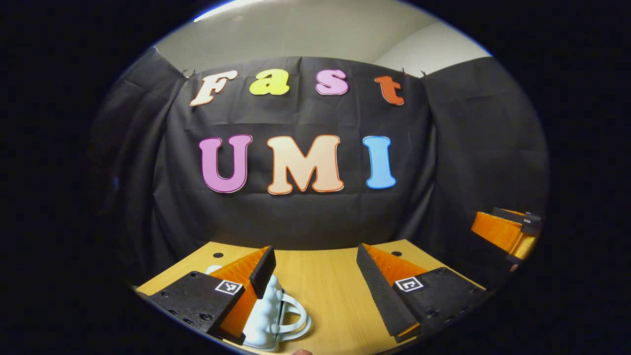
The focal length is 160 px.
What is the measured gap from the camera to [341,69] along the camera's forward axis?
2.377 ft

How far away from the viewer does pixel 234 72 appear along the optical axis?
2.229 feet

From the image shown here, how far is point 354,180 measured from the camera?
2.376 feet

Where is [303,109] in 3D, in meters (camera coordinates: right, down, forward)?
(-0.058, -0.405, 0.713)

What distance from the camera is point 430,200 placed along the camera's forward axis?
0.715 meters

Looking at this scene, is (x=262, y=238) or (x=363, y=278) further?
(x=262, y=238)

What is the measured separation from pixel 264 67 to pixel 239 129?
0.502 m

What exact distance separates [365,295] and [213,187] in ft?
2.683

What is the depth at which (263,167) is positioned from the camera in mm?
690

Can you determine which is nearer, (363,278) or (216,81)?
(363,278)

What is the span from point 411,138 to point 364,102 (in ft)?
1.119

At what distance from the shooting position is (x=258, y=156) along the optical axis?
68.7 centimetres

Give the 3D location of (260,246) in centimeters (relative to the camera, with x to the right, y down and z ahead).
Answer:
(-27.6, 37.3, 69.4)

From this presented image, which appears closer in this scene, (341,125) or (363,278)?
(363,278)

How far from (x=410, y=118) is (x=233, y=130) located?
98.1 cm

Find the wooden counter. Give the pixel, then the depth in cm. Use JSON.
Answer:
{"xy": [325, 291], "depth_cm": 38.8}

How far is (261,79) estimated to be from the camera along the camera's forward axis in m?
0.698

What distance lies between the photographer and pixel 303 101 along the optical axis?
2.337 feet
